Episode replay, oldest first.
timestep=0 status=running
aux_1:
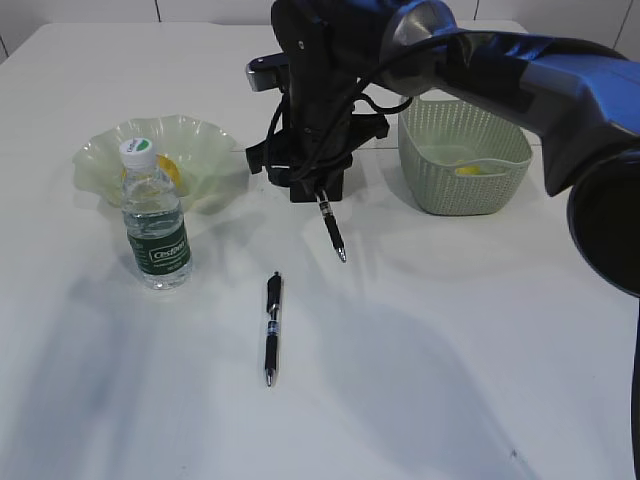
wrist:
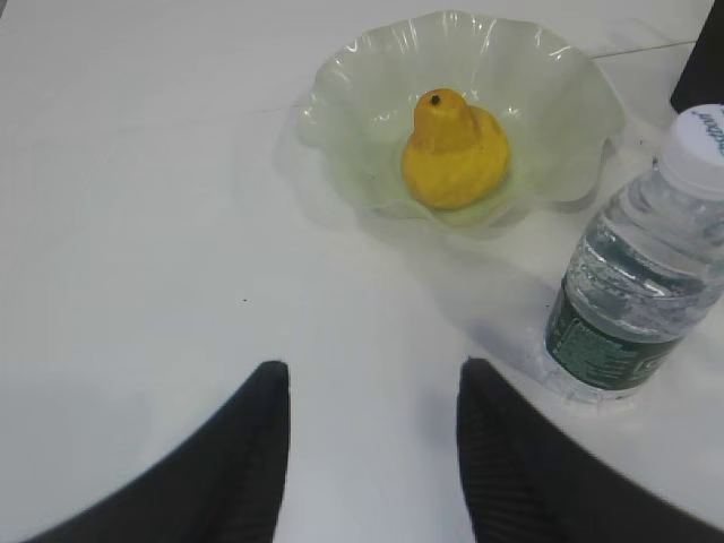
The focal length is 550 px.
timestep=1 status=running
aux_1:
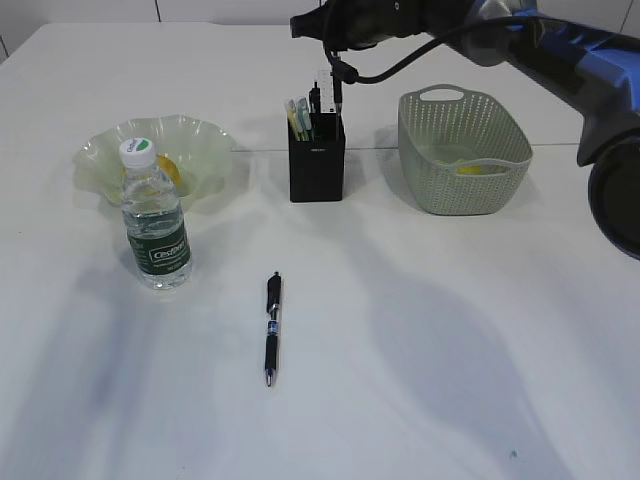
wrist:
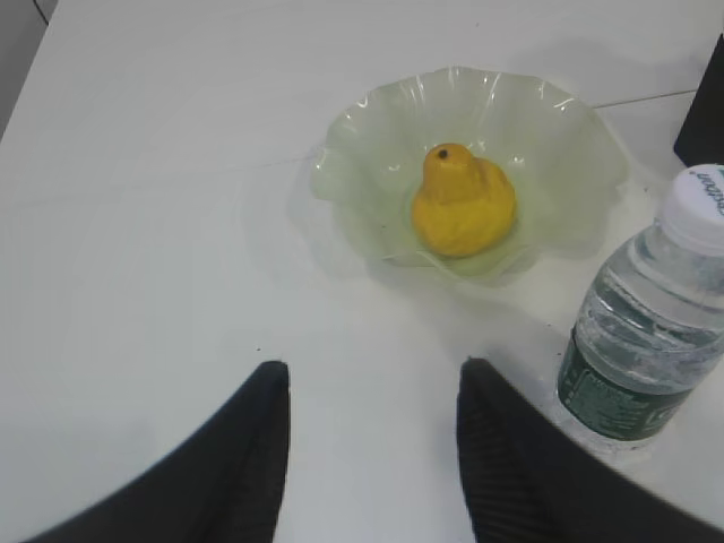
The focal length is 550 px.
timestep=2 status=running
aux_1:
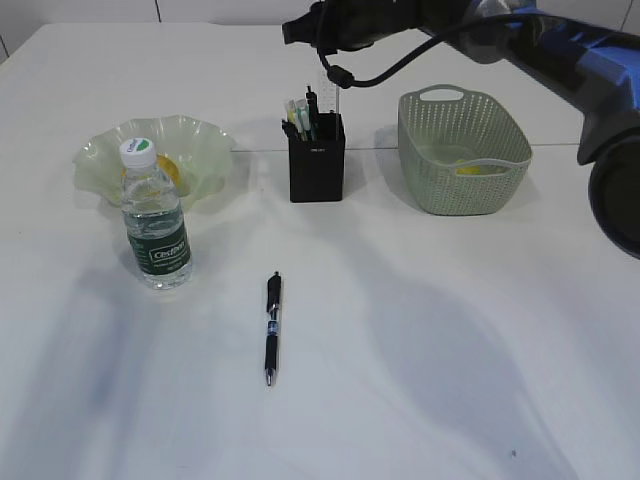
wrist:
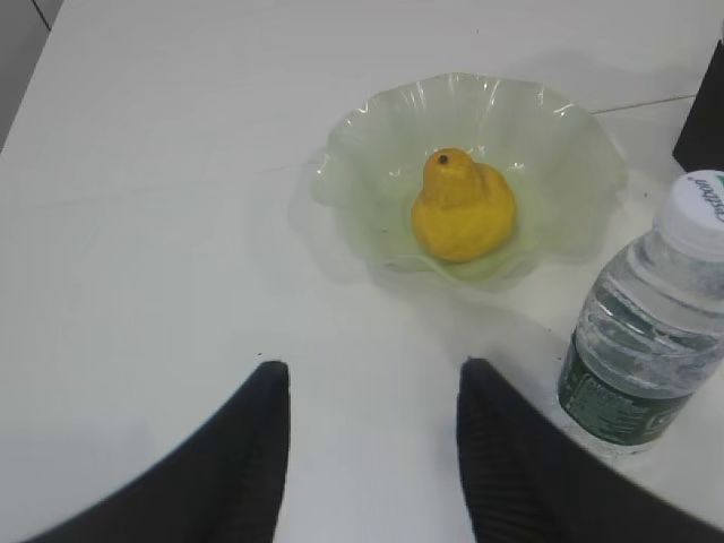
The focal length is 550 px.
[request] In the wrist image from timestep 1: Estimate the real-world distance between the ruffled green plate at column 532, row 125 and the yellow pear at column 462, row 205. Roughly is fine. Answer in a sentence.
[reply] I get 13 centimetres.
